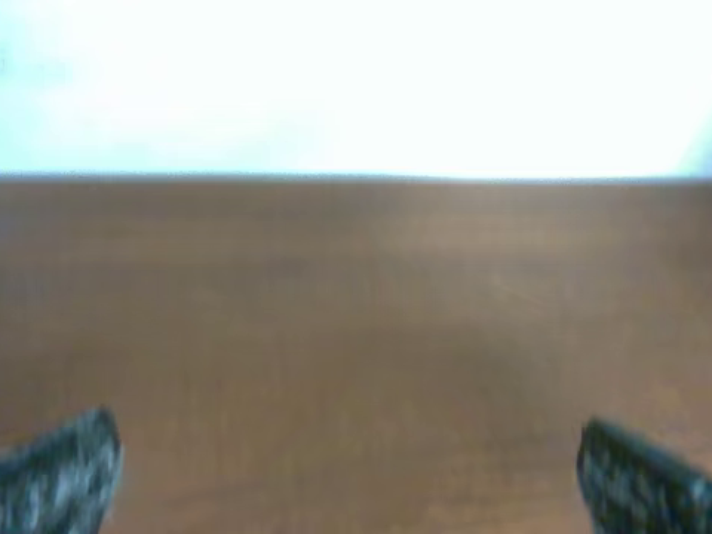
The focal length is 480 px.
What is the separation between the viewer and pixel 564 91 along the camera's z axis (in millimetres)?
605

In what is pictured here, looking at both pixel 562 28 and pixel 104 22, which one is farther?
pixel 562 28

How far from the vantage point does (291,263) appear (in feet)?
1.642

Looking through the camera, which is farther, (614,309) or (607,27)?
(607,27)

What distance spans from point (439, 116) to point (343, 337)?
31.9cm

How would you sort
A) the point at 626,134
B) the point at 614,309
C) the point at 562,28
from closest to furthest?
the point at 614,309 < the point at 562,28 < the point at 626,134

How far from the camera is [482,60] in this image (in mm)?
557

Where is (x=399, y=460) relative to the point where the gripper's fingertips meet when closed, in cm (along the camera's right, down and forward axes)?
(3.3, 11.2, 26.5)

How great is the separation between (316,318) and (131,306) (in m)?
0.167

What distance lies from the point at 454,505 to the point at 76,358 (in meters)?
0.316

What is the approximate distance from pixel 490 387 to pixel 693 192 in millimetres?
551

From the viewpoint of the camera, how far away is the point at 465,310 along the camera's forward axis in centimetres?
48.4

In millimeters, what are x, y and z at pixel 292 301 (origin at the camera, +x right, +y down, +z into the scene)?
(-60, 33, 463)

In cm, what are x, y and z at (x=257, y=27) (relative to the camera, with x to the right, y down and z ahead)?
(-10.0, -24.4, 48.9)

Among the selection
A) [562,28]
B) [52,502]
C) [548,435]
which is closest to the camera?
[52,502]

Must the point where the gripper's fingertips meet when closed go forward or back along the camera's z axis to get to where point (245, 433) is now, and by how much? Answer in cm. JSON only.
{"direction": "forward", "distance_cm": 26.6}

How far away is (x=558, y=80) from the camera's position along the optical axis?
59.4 cm

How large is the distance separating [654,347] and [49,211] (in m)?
0.644

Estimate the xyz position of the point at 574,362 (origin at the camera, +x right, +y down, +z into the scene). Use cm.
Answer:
(20.7, 9.0, 45.2)

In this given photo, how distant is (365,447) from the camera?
365 mm

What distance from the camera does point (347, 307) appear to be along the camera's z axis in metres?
0.465

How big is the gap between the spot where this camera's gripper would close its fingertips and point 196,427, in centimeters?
30.2

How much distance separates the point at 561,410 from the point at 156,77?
0.511 m

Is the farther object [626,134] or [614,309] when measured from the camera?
[626,134]

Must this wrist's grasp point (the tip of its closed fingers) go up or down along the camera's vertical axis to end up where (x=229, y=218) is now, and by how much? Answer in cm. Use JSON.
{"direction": "up", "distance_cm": 8.8}

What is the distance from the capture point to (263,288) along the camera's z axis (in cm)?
47.1

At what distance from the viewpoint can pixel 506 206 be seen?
63.0cm
